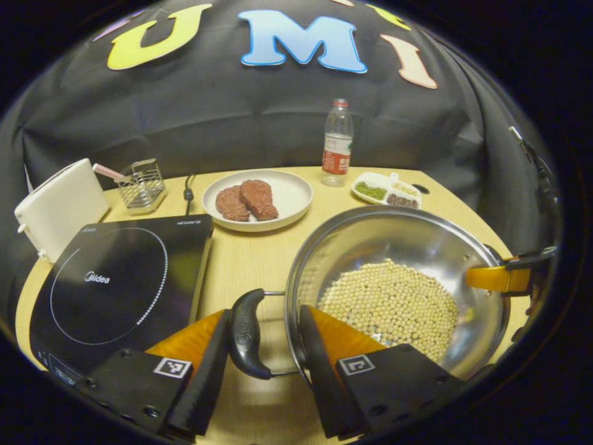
Prompt: Which of the point at [204, 148] and the point at [410, 143] is the camera farther from?
Response: It's the point at [410, 143].

Prompt: how about the point at [162, 223], is it farther than 60 centimetres from the camera
Yes or no?
Response: no

Prompt: What is the distance between the camera and the point at [185, 300] in centimeters?
Response: Looks like 14.4 centimetres.

